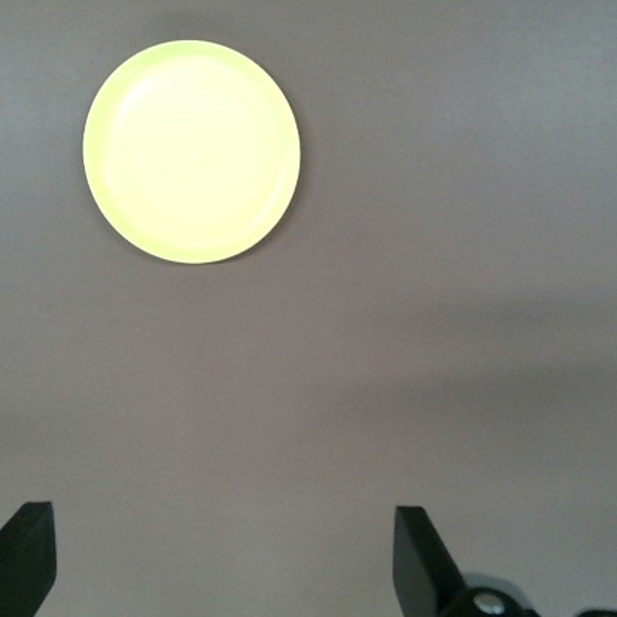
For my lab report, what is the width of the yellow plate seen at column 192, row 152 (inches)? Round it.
7 inches
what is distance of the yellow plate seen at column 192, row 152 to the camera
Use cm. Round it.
50 centimeters
